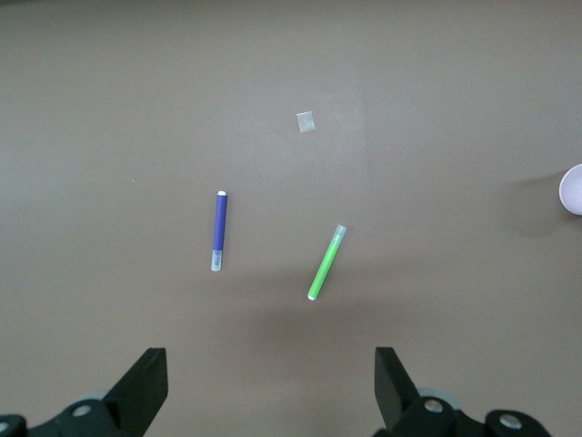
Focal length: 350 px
Input: To list the green pen @ (328, 259) after the purple pen @ (221, 198) when naming things across the image from one edge to the other, which edge, left or right, do you begin at?
Output: left
Input: Answer true or false: in the wrist camera view, the gripper is to the left of the purple pen @ (221, 198).
Output: false
